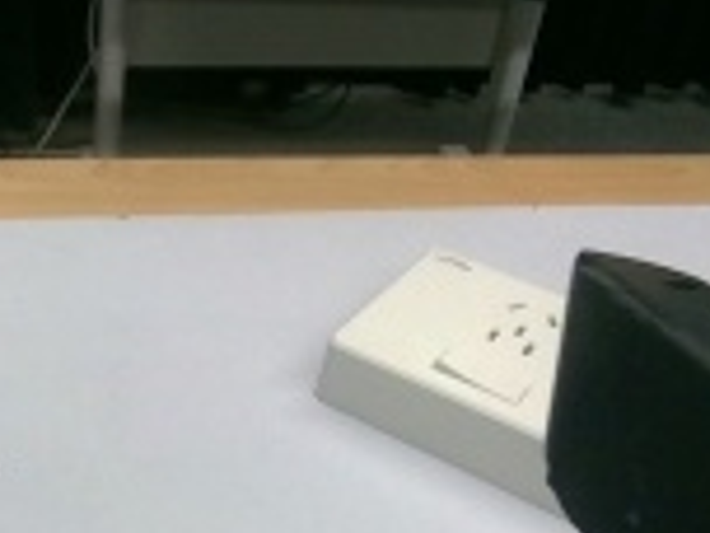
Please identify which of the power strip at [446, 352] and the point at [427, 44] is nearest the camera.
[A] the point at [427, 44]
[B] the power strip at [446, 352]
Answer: B
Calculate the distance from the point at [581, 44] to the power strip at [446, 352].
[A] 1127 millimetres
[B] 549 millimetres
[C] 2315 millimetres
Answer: C
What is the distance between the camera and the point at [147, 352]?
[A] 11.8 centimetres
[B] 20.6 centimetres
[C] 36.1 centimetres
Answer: C
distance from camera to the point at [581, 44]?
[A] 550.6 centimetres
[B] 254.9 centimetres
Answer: B
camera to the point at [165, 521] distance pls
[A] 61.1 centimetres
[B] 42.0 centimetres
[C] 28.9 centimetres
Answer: C
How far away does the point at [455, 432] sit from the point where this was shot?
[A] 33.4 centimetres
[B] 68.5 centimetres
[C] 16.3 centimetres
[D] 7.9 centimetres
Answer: A
